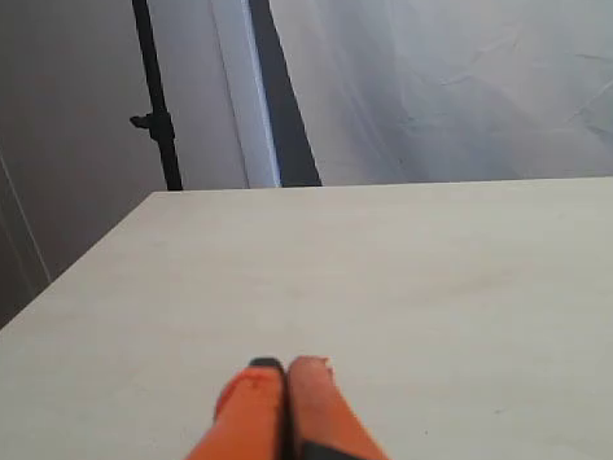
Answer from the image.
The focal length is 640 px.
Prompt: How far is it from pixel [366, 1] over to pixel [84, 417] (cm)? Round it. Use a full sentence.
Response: Measured in 3D, the distance from pixel [366, 1] to pixel [84, 417] is 57 cm.

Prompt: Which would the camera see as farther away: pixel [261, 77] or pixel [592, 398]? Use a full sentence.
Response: Checking pixel [261, 77] against pixel [592, 398], the farther from the camera turns out to be pixel [261, 77].

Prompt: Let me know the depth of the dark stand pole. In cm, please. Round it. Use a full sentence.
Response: Measured from the camera, the dark stand pole is 91 cm away.

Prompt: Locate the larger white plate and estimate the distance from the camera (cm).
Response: I don't see the larger white plate anywhere in the frame.

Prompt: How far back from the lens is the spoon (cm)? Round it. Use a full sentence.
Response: I can't tell, because I don't see any spoon.

